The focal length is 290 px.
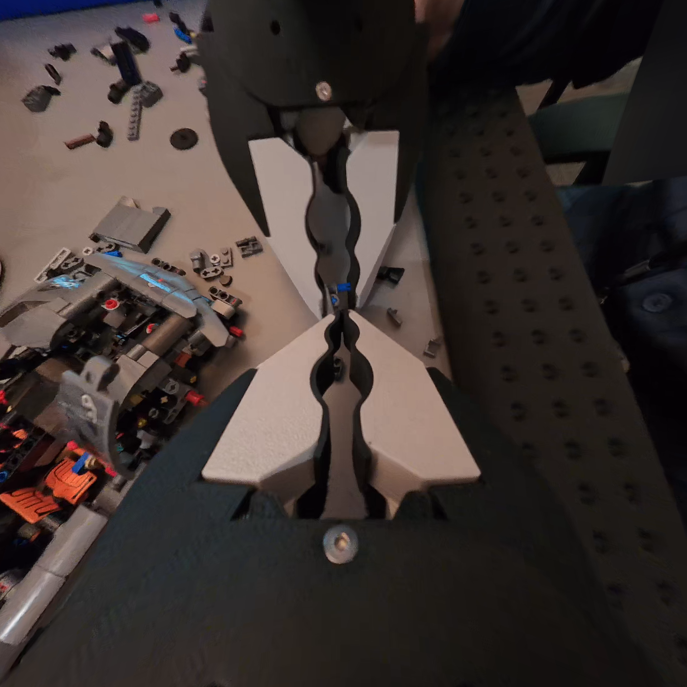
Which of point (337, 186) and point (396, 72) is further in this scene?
point (337, 186)

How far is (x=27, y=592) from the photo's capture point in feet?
0.38

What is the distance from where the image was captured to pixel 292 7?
3.90 inches

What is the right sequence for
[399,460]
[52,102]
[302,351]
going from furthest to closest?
[52,102] > [302,351] > [399,460]

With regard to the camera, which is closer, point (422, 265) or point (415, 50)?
point (415, 50)

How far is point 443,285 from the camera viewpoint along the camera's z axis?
0.652 ft

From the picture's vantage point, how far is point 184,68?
0.29 metres

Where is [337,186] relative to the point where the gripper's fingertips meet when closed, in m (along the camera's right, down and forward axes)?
(-0.003, -0.073, 0.012)

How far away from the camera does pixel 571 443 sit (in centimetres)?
15.6

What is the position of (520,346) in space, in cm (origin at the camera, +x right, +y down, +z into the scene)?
(10.7, 0.2, 17.4)

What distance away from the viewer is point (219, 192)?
24.2 centimetres

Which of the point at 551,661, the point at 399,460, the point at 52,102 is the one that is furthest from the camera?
the point at 52,102

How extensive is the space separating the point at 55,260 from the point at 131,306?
0.292 feet

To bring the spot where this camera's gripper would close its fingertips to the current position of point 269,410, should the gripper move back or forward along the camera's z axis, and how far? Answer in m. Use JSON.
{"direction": "back", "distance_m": 0.072}

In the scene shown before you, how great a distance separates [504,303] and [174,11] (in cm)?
46.9

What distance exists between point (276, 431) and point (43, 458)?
0.17m

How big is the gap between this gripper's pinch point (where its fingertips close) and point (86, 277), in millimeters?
170

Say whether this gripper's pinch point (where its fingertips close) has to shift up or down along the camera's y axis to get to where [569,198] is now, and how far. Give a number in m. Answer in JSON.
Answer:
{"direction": "up", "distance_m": 0.153}

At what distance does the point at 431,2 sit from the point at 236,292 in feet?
0.70

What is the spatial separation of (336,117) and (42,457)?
0.23 meters

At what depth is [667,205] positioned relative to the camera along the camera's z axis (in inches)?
8.05

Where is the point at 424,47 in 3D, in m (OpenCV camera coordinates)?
(0.032, -0.117, 0.114)

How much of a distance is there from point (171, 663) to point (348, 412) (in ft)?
0.49

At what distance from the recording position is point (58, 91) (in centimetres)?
28.0

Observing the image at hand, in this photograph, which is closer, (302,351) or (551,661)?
(551,661)

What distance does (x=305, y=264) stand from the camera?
0.513 ft

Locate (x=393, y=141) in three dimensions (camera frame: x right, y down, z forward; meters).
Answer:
(0.023, -0.091, 0.131)
